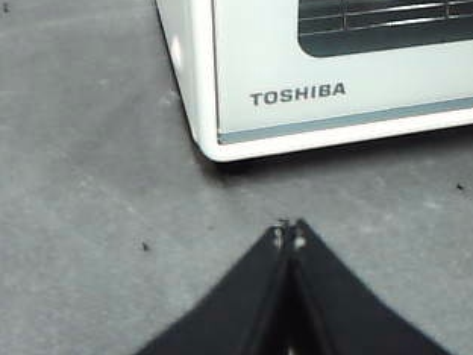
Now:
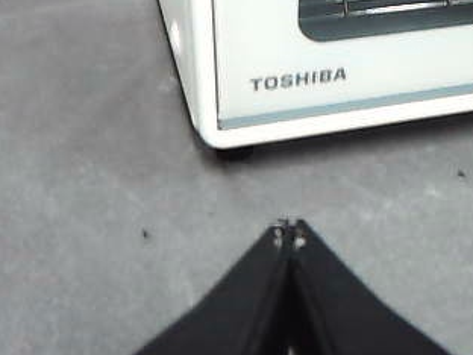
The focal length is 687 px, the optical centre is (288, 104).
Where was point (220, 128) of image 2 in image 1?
[220, 142]
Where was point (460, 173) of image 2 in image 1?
[459, 186]
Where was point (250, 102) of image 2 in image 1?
[250, 116]
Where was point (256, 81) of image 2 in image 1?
[256, 95]
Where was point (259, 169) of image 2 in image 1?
[260, 182]
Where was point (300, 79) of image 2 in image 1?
[300, 94]
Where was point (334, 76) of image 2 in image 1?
[333, 91]
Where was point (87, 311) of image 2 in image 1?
[87, 325]
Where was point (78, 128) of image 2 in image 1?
[79, 141]
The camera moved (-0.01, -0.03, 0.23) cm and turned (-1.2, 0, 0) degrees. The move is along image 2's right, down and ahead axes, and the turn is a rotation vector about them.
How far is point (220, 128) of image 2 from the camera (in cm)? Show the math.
In image 1: (220, 142)
Lens distortion: small
With the camera's turn undone = (220, 142) rotated by (1.2, 0, 0) degrees = (220, 128)
Disparity in x = 220 - 220 = 0 px, too small to triangulate
Estimated depth ≈ 28.7 cm
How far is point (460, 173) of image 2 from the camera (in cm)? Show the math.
In image 1: (459, 186)
Lens distortion: small
With the camera's turn undone = (459, 186) rotated by (1.2, 0, 0) degrees = (459, 171)
Disparity in y = 171 - 173 = -2 px, too small to triangulate
Estimated depth ≈ 32.0 cm
